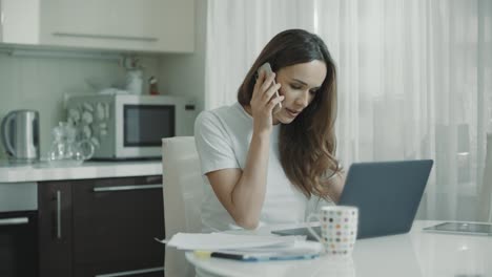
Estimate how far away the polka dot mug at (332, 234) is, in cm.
145.1
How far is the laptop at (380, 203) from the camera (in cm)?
167.0
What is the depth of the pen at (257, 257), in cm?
139.6
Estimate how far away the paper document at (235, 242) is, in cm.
149.6
